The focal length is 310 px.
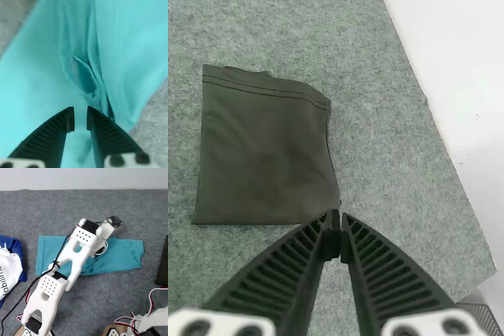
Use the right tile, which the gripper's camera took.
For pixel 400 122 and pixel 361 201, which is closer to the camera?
pixel 361 201

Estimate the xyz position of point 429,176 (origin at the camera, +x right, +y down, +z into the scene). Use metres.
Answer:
(0.141, 0.012, 0.470)

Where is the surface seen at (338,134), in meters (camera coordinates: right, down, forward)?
(0.003, -0.046, 0.426)

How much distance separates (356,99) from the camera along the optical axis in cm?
45.3

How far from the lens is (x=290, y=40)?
437 mm

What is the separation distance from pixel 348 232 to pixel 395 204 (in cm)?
32.3

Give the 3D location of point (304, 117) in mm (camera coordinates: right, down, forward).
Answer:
(-37, -60, 375)

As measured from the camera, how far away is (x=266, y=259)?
100mm

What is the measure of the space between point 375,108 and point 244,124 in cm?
19.7

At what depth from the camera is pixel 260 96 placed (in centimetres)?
36.3

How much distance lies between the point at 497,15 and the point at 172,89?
39.4cm

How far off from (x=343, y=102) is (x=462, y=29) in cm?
19.6

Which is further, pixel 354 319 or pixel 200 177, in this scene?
pixel 354 319

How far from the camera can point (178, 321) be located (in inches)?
2.83

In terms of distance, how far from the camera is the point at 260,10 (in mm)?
430

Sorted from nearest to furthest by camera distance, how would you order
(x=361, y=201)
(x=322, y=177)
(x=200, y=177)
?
(x=200, y=177) → (x=322, y=177) → (x=361, y=201)

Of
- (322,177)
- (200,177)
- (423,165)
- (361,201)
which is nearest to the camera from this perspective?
(200,177)

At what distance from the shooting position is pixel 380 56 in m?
0.497

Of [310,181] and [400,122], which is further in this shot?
[400,122]

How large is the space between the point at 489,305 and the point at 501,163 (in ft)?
1.958

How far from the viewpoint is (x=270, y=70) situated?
1.348 ft

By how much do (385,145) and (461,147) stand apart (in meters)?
0.131

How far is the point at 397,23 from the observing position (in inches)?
20.76
